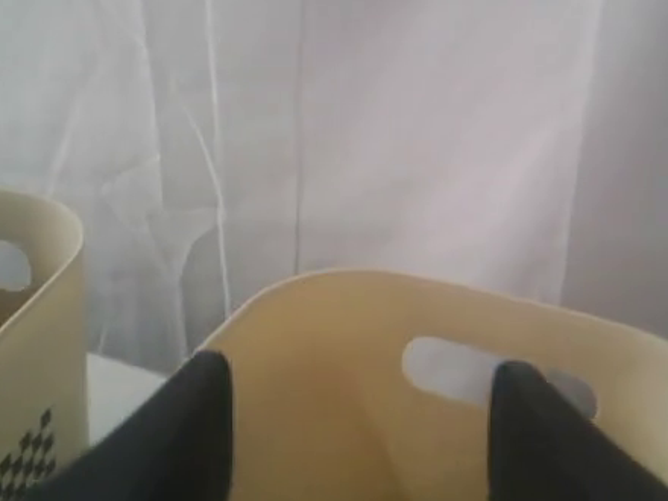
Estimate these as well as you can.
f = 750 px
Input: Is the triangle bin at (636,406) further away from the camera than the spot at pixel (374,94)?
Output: nope
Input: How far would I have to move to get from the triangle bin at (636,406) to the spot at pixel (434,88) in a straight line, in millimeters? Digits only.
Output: 178
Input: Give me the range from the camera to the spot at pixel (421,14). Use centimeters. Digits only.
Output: 35.5
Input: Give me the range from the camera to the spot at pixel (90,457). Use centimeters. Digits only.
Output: 8.5
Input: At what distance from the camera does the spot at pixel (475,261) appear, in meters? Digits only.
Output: 0.407
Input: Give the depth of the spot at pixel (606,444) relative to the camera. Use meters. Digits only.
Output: 0.092
